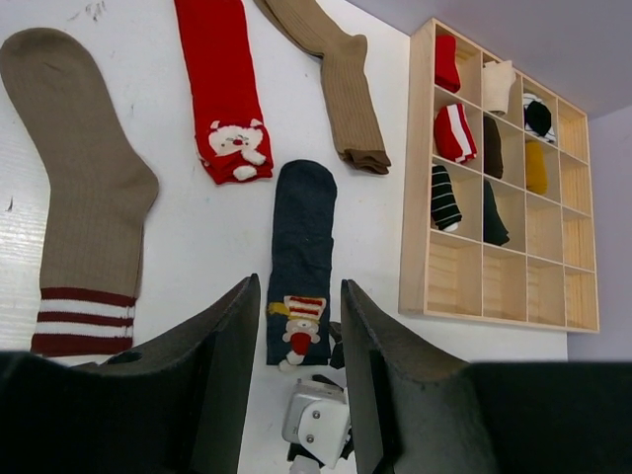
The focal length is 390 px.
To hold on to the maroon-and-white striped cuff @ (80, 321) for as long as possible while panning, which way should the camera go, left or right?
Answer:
left
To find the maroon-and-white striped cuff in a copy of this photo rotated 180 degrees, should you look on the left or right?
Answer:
right
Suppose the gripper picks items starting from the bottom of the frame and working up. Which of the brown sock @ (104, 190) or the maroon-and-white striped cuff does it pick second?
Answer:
the brown sock
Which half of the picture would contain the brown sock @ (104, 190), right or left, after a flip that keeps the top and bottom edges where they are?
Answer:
right
